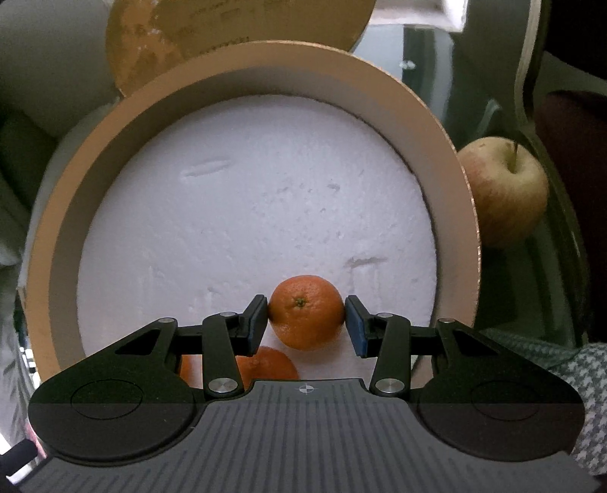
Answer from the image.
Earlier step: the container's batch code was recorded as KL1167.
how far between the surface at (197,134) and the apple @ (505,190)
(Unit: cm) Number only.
27.5
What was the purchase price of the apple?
The purchase price of the apple cannot be determined from the photo.
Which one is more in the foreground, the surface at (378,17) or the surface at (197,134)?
surface at (197,134)
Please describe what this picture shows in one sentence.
A black gripper holds an orange citrus fruit over a round container with a white interior base, with more orange fruit partly hidden behind the gripper and an apple resting outside the container on the right.
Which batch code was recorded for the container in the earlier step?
Batch code KL1167
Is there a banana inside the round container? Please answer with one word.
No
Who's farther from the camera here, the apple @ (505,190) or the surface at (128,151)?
surface at (128,151)
